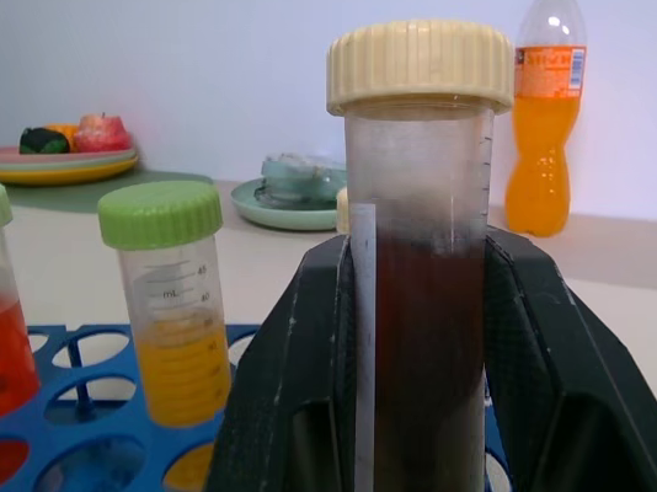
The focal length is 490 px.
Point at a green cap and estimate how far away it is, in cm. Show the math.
Position in the image: (154, 215)
Opposite edges: (99, 223), (219, 206)
Span in pixels = √((219 − 99)² + (223 − 206)²) = 121 px
Real span ≈ 3.3 cm
Distance from the camera = focal length × real span / span in pixels = 490 × 3.3 / 121 = 13.4 cm
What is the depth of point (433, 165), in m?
0.078
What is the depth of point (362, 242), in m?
0.084
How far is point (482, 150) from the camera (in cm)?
8.3
